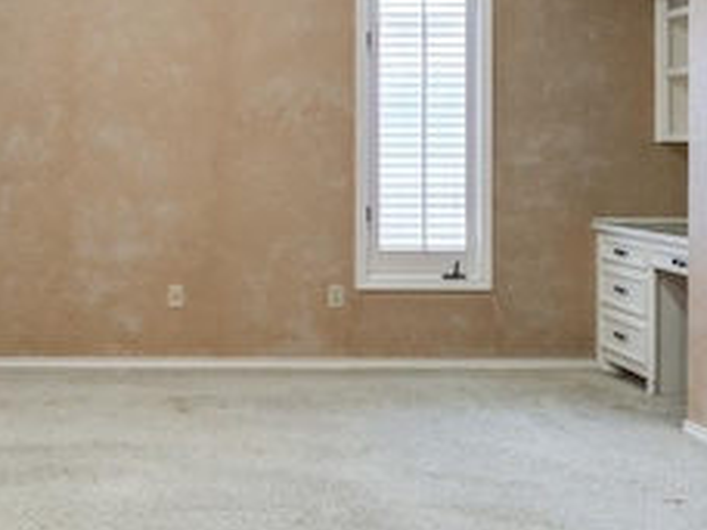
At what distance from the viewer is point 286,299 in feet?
18.1

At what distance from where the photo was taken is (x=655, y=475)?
404 cm

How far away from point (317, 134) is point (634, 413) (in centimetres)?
205

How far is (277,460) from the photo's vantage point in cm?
394

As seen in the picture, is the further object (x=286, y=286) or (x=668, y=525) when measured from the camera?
(x=286, y=286)

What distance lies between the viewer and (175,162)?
5308 millimetres

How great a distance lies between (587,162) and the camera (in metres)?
5.78

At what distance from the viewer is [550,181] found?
575cm

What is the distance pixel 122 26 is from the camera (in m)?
5.17

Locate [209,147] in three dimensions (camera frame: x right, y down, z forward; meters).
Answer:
(-0.81, -0.65, 5.34)

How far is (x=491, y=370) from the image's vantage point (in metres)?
5.67

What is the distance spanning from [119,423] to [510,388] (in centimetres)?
204

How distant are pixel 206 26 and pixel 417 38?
3.87 feet

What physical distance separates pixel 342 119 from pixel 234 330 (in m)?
1.32

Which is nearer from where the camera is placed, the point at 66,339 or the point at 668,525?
the point at 668,525

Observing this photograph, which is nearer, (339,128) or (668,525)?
(668,525)

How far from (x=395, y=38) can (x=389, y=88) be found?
11.0 inches

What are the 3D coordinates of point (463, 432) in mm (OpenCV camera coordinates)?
(428, 696, 4487)

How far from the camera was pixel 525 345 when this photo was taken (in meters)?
5.81

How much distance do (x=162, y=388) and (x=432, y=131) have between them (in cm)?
206

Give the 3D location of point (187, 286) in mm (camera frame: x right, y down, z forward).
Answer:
(-932, 118, 5398)
